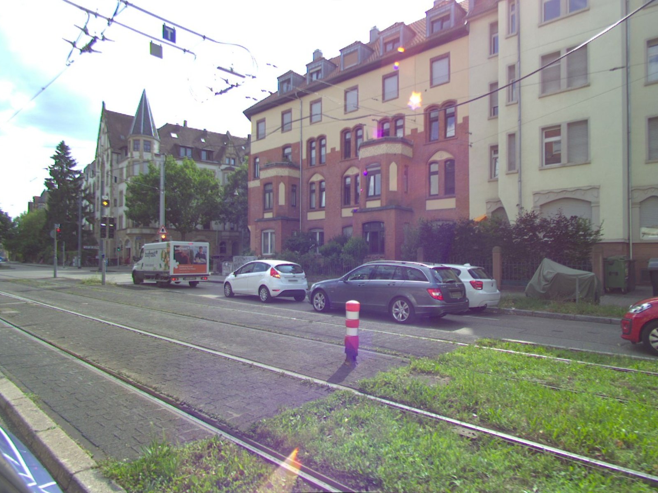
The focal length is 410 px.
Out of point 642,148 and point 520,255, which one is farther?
point 642,148

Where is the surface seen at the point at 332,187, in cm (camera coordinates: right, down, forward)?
(27, -432, 3105)

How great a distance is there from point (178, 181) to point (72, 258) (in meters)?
28.0

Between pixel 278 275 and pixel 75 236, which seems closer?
pixel 278 275

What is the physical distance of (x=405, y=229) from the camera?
2209 centimetres

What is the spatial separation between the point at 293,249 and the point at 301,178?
20.9ft

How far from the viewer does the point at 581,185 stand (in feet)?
59.8

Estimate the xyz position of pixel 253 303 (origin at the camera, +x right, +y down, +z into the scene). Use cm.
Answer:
(-246, 182, 1344)

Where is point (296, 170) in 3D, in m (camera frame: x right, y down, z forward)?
(-2.58, -5.98, 33.25)

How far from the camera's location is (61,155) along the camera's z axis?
230ft

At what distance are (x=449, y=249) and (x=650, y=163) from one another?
9610 millimetres

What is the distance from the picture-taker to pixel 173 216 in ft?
158

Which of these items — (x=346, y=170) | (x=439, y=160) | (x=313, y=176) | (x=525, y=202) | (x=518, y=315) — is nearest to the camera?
(x=518, y=315)

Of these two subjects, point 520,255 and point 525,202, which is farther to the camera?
point 525,202

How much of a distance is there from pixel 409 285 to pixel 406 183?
58.0 ft

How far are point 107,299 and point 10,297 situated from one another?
3.71m

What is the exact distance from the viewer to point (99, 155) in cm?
6992

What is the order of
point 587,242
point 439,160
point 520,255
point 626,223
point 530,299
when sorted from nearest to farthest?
point 530,299, point 587,242, point 520,255, point 626,223, point 439,160

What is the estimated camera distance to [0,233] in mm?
59430

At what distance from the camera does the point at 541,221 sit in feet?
51.5

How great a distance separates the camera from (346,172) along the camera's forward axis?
30.2 metres

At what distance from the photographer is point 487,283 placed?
1139 cm

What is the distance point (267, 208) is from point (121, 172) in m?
41.1
